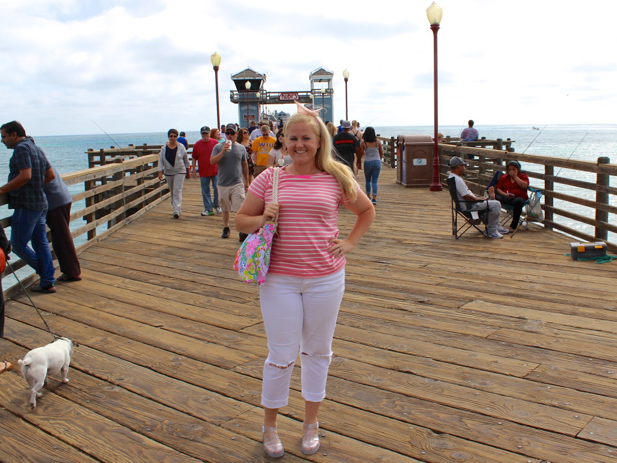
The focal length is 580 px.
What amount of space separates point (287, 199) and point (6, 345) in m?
2.96

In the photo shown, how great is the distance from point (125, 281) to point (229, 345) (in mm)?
2470

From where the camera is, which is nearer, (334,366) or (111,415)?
(111,415)

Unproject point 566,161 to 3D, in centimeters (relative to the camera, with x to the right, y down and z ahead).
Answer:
(353, -95, 793)

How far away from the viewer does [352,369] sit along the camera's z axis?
12.3 ft

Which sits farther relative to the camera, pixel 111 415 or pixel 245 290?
pixel 245 290

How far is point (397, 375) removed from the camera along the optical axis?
3643 mm

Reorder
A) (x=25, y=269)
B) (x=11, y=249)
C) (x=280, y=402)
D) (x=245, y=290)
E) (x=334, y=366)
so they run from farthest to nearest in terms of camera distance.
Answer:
1. (x=25, y=269)
2. (x=245, y=290)
3. (x=11, y=249)
4. (x=334, y=366)
5. (x=280, y=402)

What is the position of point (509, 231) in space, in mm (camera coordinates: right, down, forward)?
(2865, 4, 8281)

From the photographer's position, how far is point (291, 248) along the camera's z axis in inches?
101

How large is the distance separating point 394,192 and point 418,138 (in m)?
1.42

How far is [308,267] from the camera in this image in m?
2.56

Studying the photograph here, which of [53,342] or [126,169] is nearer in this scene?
[53,342]

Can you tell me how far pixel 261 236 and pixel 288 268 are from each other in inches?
7.2

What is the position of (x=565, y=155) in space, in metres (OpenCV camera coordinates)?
(21.25, -6.25, 48.03)

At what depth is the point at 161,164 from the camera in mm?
10609

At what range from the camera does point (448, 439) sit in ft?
9.42

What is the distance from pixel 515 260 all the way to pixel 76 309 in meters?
4.73

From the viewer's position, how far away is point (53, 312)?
513 cm

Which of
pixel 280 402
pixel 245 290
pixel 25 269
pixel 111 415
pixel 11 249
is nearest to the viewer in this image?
pixel 280 402

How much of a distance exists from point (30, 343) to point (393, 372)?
2714mm

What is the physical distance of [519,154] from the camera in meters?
9.26

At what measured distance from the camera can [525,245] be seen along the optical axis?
24.8 ft
